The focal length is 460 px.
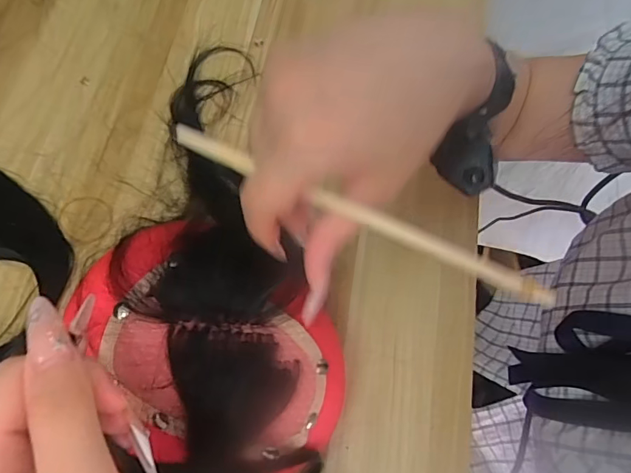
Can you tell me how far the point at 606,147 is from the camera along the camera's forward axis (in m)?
0.303

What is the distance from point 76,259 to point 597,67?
0.423 metres

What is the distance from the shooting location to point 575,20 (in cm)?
100.0

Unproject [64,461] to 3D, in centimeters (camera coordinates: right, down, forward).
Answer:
(-7.6, 6.8, 14.0)

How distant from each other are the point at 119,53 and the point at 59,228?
20.7cm

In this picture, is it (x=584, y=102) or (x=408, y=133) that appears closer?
(x=408, y=133)

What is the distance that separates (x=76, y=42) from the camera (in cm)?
50.6

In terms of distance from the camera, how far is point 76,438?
14.5 cm

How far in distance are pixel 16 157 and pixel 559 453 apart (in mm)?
515

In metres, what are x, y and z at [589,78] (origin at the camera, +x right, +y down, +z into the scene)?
(0.176, -0.101, 0.297)

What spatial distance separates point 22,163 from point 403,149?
0.403 meters

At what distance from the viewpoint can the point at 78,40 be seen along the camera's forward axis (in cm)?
50.6

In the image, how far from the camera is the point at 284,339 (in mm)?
267

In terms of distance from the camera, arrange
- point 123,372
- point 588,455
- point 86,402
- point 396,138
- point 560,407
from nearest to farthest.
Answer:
1. point 86,402
2. point 396,138
3. point 123,372
4. point 588,455
5. point 560,407

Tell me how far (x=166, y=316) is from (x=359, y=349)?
163 millimetres

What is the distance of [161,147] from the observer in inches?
17.40

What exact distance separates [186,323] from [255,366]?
45 mm

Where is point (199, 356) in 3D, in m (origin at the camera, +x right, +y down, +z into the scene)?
(-0.062, 0.064, 0.248)

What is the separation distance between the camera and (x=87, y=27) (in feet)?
1.691

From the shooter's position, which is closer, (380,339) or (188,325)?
(188,325)

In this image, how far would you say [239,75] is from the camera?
18.48 inches

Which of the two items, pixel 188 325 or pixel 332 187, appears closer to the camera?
pixel 332 187

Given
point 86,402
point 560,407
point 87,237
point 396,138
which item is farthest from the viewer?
point 87,237
